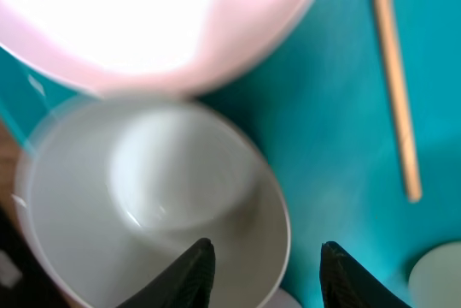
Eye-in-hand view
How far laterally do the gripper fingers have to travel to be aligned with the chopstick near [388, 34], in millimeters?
Right: 57 millimeters
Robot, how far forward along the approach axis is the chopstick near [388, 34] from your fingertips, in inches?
Around 2.8 inches
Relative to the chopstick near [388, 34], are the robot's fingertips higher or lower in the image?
Lower
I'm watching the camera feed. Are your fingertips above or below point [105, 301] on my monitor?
Above
